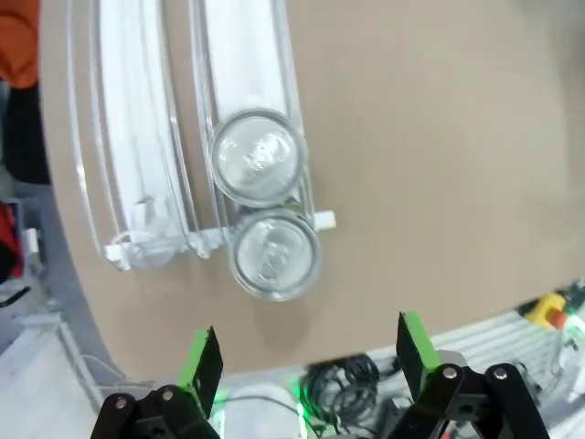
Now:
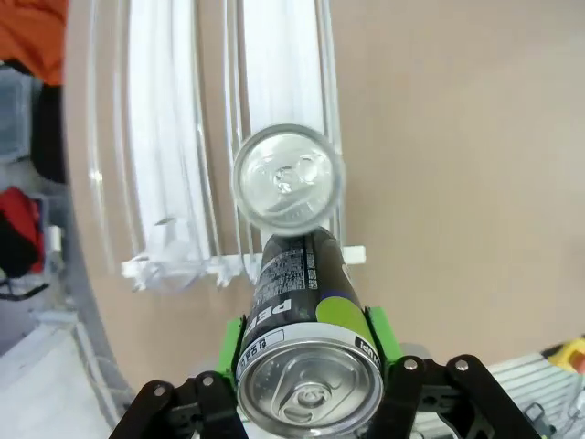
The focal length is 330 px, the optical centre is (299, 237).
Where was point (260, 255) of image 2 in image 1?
[235, 227]
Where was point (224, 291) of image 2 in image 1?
[205, 263]
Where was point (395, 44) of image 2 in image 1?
[348, 26]
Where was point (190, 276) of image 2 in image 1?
[170, 253]
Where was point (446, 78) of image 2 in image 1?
[397, 54]
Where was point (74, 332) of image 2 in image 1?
[59, 333]
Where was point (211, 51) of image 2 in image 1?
[179, 43]
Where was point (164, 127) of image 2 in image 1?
[139, 116]
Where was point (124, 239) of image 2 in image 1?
[107, 224]
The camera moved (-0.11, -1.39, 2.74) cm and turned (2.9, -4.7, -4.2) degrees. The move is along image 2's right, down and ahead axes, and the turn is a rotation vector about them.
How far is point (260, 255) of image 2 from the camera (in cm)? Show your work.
In image 1: (235, 227)
Lens distortion: small
Corrected for the turn = (235, 227) rotated by (-2.9, 4.7, 4.2) degrees = (263, 240)
Disparity in y = 240 - 255 = -15 px
Pixels from centre = 240 - 237 = 3 px
Depth = (focal length × move down - pixels from centre × move ahead) / disparity = (330 × (-1.39) - 3 × 2.74) / (-15) = (-458.7 - 8.22) / (-15) = -466.92 / (-15) = 31.1 cm
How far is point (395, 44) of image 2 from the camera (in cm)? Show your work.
In image 1: (348, 26)
Lens distortion: too large to triangulate
Depth by eye ≈ 26.7 cm
